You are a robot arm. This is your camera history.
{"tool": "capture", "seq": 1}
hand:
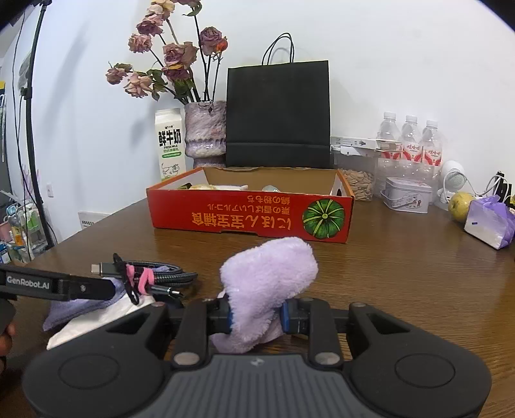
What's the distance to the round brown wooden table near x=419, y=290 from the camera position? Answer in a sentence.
The distance from the camera to the round brown wooden table near x=419, y=290 is 22.4 centimetres.

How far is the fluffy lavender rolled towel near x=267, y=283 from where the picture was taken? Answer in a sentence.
The photo places the fluffy lavender rolled towel near x=267, y=283 at a depth of 10.6 centimetres.

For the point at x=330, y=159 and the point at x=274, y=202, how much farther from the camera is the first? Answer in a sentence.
Subtracting the depth of the point at x=274, y=202 from that of the point at x=330, y=159 gives 17.3 centimetres.

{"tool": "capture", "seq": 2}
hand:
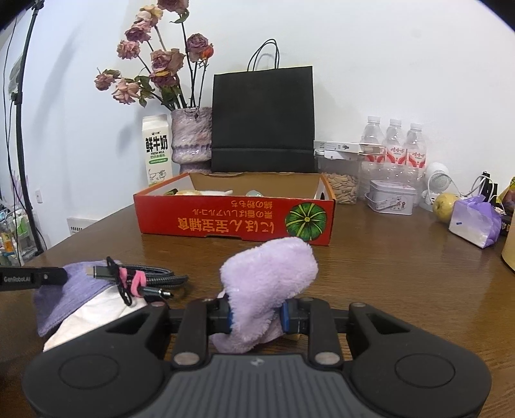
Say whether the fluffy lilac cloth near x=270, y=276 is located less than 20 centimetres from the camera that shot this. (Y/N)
Y

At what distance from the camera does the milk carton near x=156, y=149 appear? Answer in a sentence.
The z-distance from the camera to the milk carton near x=156, y=149 is 55.8 centimetres.

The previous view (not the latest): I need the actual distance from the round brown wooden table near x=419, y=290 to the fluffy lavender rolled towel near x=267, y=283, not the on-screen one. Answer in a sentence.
A straight line from the round brown wooden table near x=419, y=290 to the fluffy lavender rolled towel near x=267, y=283 would be 21.9 centimetres long.

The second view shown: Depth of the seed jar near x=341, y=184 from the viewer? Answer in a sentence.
The estimated depth of the seed jar near x=341, y=184 from the camera is 52.9 centimetres.

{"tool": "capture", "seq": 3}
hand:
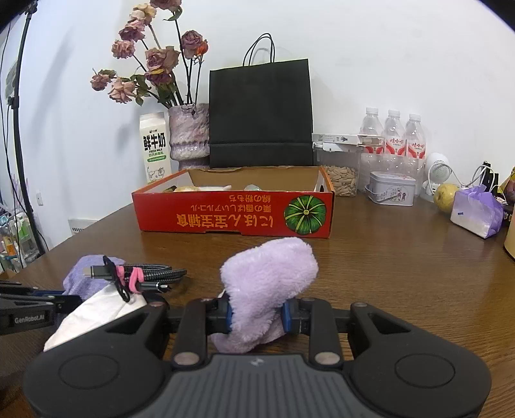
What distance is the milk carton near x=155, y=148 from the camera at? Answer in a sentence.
From the viewpoint of this photo, the milk carton near x=155, y=148 is 55.6 centimetres away.

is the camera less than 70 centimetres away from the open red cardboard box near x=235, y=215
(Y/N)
Y

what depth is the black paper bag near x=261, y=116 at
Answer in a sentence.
The depth of the black paper bag near x=261, y=116 is 50.7 centimetres.

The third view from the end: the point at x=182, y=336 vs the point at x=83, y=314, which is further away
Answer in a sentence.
Of the two, the point at x=182, y=336 and the point at x=83, y=314, the farther is the point at x=83, y=314.

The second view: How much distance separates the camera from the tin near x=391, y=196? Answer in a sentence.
The camera is separated from the tin near x=391, y=196 by 47.4 centimetres.

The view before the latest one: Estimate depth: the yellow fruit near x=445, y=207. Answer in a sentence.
The yellow fruit near x=445, y=207 appears at a camera distance of 40.7 centimetres.

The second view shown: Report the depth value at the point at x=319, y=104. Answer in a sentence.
The estimated depth of the point at x=319, y=104 from the camera is 56.2 centimetres.

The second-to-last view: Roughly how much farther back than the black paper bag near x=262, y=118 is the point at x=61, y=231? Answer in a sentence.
The additional distance from the camera to the point at x=61, y=231, beyond the black paper bag near x=262, y=118, is 55.4 centimetres.

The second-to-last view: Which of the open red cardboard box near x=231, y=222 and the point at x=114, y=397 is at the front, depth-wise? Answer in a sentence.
When the open red cardboard box near x=231, y=222 and the point at x=114, y=397 are compared by distance to the camera, the closer is the point at x=114, y=397.

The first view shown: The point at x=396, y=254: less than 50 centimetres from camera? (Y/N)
Y

